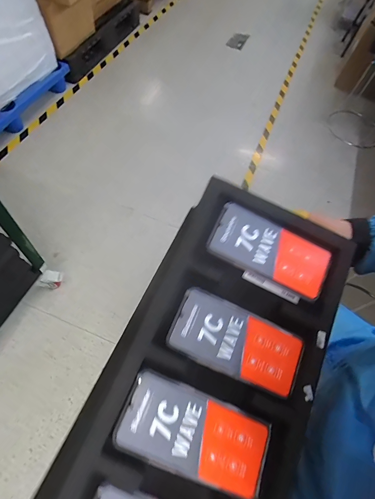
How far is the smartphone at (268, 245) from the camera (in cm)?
38.3
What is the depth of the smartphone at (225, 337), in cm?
34.7
